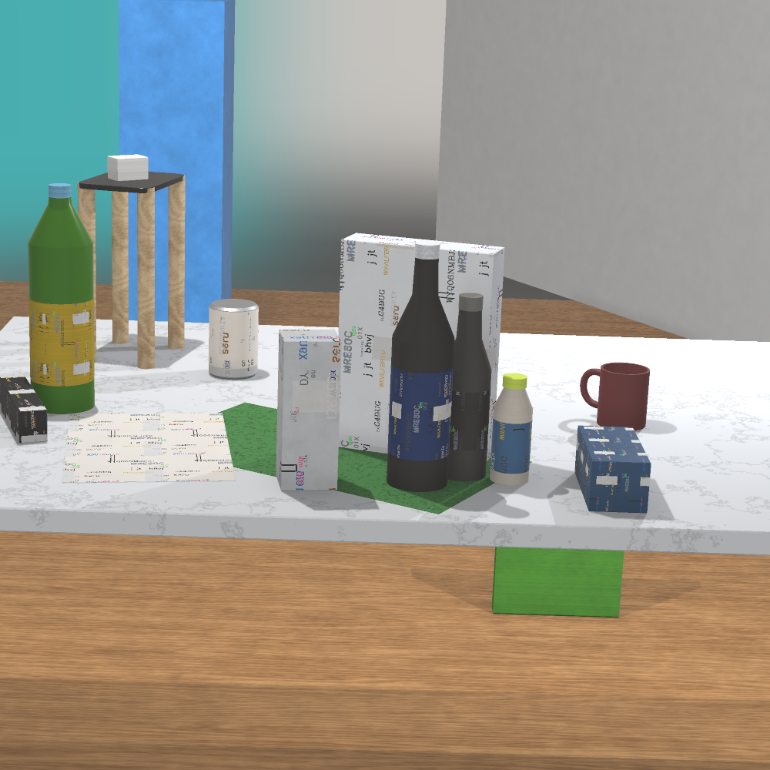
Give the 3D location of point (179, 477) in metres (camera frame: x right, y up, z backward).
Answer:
(-0.254, -0.113, -2.075)

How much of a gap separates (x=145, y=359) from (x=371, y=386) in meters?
0.52

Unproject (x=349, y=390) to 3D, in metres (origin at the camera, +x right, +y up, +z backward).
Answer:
(-0.046, -0.008, -2.193)

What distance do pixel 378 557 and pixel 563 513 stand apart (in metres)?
1.95

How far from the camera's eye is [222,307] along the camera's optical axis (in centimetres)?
250.2

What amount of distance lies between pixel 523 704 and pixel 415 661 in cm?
27.0

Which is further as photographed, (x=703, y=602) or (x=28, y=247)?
(x=703, y=602)

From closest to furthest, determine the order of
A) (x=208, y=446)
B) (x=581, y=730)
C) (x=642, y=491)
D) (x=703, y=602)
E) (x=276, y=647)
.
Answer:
(x=642, y=491), (x=208, y=446), (x=581, y=730), (x=276, y=647), (x=703, y=602)

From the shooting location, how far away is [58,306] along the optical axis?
227.9cm

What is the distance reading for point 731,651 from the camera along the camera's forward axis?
11.382 feet

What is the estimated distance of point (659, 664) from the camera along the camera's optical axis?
3.40m

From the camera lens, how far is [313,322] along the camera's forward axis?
621.8 cm

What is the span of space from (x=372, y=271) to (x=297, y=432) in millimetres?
252

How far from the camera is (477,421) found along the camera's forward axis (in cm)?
208.2

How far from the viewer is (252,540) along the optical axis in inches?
157.09

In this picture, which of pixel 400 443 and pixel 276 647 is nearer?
pixel 400 443

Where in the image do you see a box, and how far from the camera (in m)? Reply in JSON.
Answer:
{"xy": [23, 409], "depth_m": 2.184}

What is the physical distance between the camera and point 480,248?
2.12 m
